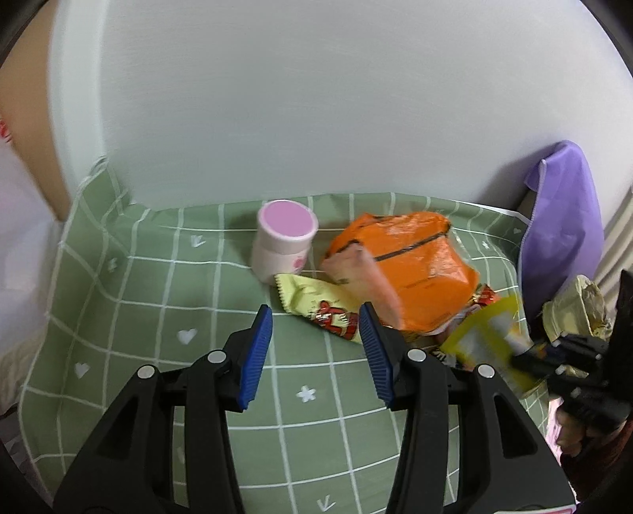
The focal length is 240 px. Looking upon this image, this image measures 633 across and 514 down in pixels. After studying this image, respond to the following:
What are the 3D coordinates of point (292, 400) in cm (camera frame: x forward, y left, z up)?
(16.5, 1.6, -11.5)

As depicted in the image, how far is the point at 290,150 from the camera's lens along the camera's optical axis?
0.224 meters

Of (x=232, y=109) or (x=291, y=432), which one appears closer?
(x=291, y=432)

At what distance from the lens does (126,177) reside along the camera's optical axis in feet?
0.641

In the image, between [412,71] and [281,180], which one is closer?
[412,71]

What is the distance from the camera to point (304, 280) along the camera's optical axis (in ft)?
0.709

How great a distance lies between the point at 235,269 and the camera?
0.228 metres

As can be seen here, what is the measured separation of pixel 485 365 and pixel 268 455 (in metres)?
0.157

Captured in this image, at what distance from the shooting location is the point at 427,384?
6.2 centimetres

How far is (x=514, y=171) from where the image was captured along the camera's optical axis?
0.912ft

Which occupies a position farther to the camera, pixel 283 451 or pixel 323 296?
pixel 323 296

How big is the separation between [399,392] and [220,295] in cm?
17.9

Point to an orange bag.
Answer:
[403, 261]

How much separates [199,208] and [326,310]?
7.04 inches

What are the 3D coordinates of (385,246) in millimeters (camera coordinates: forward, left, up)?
(205, -63, 6)

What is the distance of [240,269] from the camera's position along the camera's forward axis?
230 mm

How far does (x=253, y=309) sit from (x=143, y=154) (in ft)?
0.629

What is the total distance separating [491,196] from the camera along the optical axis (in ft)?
1.035
